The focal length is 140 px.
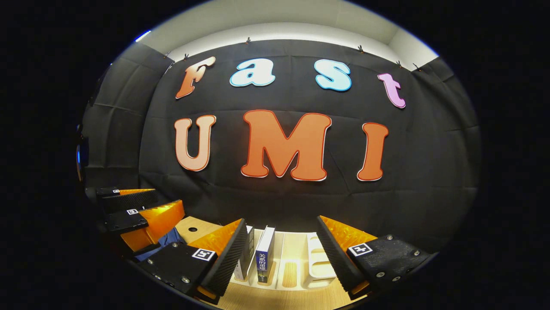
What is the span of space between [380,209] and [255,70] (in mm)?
1093

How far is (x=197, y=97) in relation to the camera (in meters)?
0.624

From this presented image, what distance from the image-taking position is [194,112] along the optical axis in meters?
0.620

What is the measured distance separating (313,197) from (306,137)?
29.5 centimetres

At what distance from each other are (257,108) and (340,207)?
2.101 ft

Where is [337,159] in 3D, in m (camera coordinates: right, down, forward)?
(0.260, 0.008, 0.538)

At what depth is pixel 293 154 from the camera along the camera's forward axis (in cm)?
54.1

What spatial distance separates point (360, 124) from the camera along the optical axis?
0.522m

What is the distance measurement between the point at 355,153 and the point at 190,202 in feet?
3.029

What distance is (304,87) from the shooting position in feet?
1.843

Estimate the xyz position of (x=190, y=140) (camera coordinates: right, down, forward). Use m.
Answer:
(-0.445, -0.106, 0.624)

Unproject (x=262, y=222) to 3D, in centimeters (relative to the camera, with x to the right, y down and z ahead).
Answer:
(-6.6, 36.9, 62.9)

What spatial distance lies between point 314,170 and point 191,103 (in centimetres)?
76.0

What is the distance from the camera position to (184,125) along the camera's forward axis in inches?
24.52

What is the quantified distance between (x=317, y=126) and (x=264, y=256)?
1.779 ft

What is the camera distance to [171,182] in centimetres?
66.0

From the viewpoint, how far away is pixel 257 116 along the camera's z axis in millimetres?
560

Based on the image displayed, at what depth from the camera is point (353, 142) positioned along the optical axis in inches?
20.79
